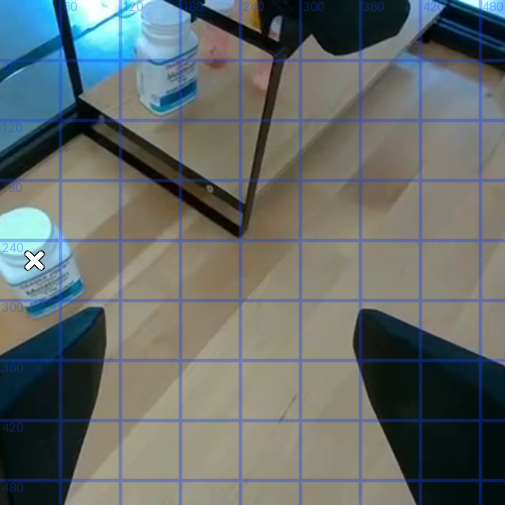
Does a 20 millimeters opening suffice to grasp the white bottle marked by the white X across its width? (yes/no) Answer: No
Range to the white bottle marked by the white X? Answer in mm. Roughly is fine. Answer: Roughly 298 millimeters
